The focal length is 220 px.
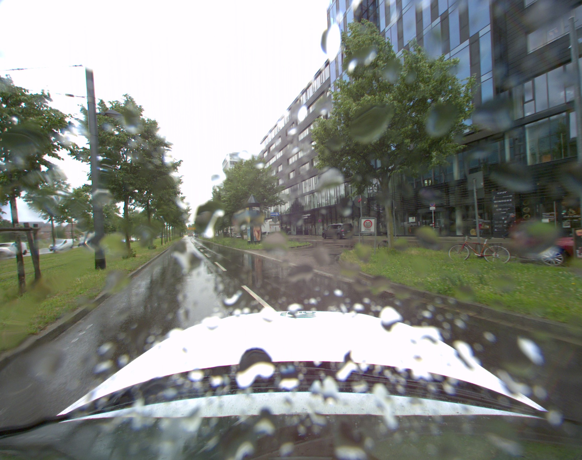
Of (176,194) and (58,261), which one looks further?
(176,194)

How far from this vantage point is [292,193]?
2692cm

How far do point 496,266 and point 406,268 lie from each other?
2632mm

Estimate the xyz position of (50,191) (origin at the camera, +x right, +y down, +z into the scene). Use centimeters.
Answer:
(-2918, -443, 2597)

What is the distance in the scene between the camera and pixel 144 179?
13530 mm

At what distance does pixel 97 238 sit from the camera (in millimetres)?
9070

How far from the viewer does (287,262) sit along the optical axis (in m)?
10.4

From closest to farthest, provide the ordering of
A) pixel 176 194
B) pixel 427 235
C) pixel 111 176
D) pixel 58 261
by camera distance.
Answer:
pixel 111 176 < pixel 58 261 < pixel 427 235 < pixel 176 194

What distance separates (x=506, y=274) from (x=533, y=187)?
15640mm

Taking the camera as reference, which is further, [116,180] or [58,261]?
[58,261]

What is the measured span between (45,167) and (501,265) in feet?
42.2

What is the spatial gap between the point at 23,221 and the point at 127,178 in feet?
31.0

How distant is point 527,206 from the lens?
60.9ft

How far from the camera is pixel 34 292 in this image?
5087 mm

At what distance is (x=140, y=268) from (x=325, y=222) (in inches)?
1237

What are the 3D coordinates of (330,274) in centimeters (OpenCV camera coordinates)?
(120, 152, 738)

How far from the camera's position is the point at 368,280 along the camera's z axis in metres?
6.37

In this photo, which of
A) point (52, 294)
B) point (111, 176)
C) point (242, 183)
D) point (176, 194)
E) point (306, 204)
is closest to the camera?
point (52, 294)

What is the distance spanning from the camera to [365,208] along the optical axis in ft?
98.3

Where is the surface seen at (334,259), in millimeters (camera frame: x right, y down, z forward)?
(1933, 1478, 10693)

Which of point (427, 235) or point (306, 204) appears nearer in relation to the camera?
point (427, 235)

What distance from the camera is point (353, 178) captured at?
36.5 ft

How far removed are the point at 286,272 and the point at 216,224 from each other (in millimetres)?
47920
